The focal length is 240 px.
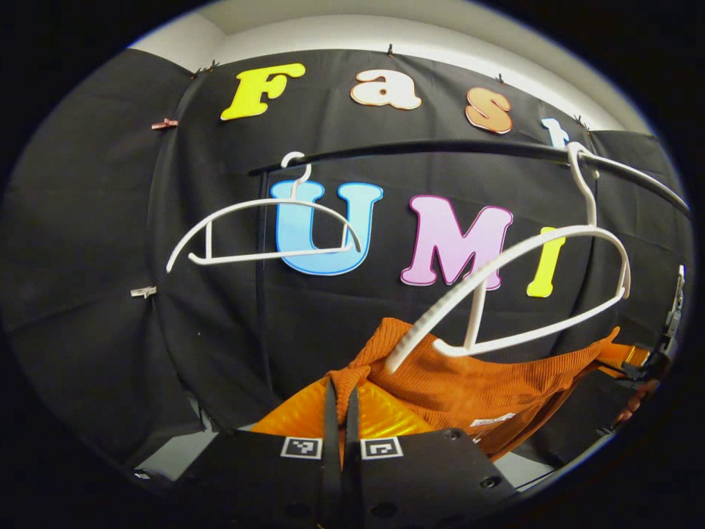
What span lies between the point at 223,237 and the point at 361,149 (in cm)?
60.4

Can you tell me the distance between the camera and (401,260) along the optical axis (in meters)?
0.672

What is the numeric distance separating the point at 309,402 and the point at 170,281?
2.863ft

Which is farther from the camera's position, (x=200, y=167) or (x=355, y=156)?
(x=200, y=167)

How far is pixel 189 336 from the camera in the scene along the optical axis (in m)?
0.736

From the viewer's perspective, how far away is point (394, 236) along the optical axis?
0.663 metres

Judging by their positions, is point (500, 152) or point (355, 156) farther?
point (355, 156)

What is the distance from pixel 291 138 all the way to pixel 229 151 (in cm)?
21.7

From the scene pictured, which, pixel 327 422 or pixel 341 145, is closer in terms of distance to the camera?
pixel 327 422

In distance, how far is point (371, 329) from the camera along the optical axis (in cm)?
70.7

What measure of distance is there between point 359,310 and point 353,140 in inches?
23.42

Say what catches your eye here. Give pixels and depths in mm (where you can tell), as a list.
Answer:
- rail (431,149): 221 mm
- wall (93,257)
- garment (490,378)

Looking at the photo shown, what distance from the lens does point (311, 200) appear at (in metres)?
0.648

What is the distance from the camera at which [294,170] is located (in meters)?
0.636

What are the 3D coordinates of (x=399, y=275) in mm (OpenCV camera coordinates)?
(137, 38, 677)

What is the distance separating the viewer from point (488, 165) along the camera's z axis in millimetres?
628

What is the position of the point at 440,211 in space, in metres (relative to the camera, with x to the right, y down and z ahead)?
(0.260, -0.174, 0.638)

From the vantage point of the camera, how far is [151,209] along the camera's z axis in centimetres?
58.9
